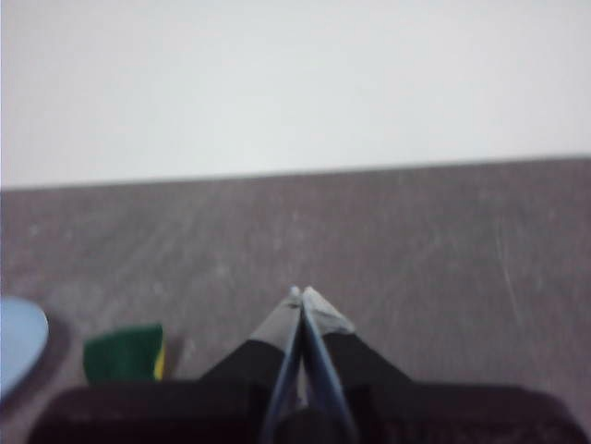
### Range to the cloth @ (126, 353)? (in metres)
about 0.354 meters

### How far away from the viewer does point (179, 414) sit? (in metres)
about 0.053 meters

### Measure the straight-line distance from point (363, 129) to the plate @ (19, 344). (in metres)
about 0.592 meters

### Give me the depth of the plate @ (19, 344). (in metres)
about 0.416 meters

### Of point (334, 288) and point (183, 112), is the latter farther from the camera?
yep

### Judging from the image, how far is point (463, 213) from the cloth @ (126, 353)? (in metres)
about 0.456 meters

### Guess how far point (504, 239) is from the lens. (in metres)
about 0.518 meters

